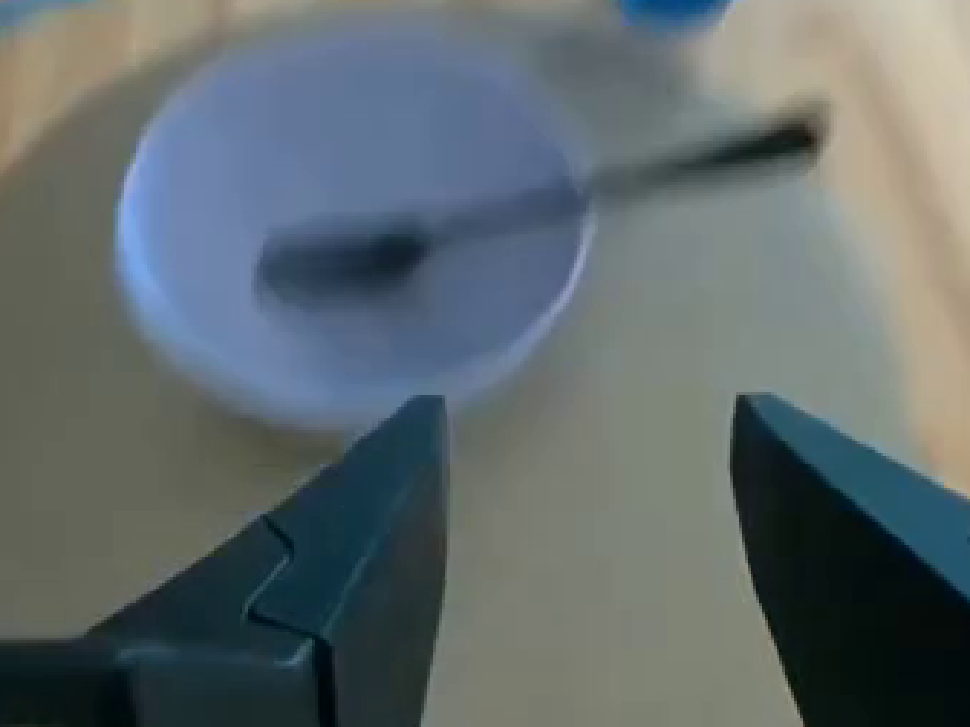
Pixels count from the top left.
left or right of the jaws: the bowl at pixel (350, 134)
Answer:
Left.
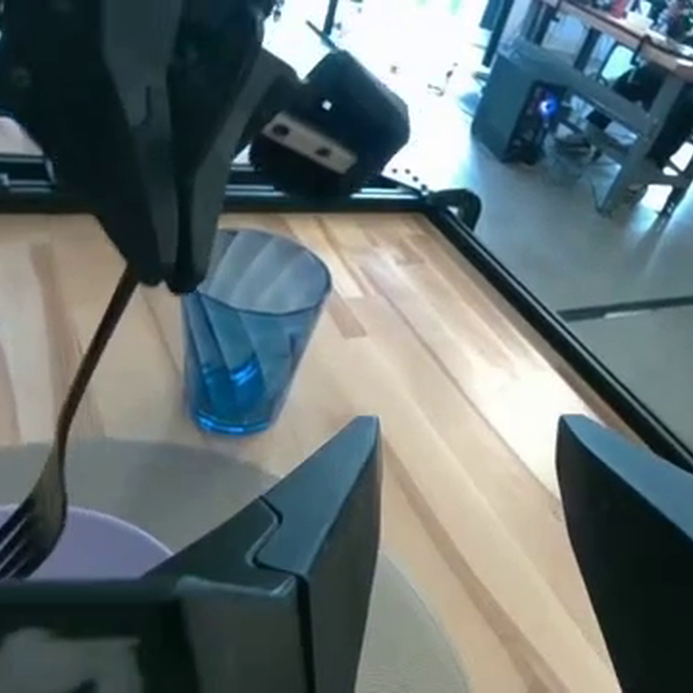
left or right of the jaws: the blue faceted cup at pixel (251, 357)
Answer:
Left.
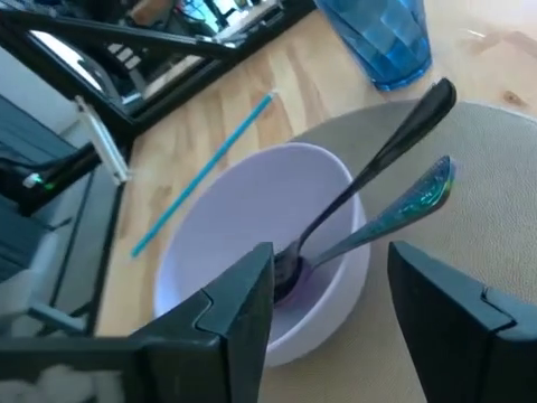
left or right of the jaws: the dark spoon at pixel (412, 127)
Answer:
Right.
